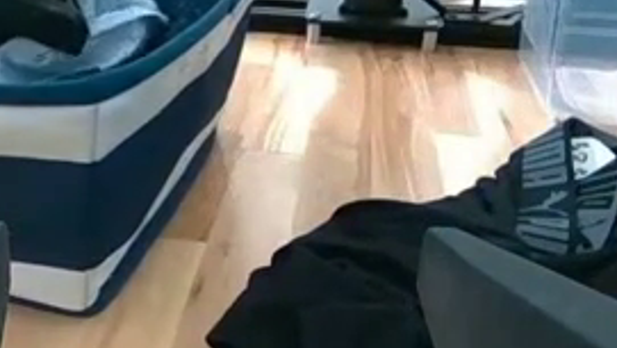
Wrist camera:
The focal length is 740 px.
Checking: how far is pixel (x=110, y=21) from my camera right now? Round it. roughly 37 centimetres
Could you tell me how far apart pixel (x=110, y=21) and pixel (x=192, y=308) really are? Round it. roughly 15 centimetres
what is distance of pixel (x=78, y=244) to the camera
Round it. roughly 32 centimetres
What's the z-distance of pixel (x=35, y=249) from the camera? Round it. roughly 32 centimetres
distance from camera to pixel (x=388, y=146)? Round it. roughly 55 centimetres
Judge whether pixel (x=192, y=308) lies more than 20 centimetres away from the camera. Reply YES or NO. YES
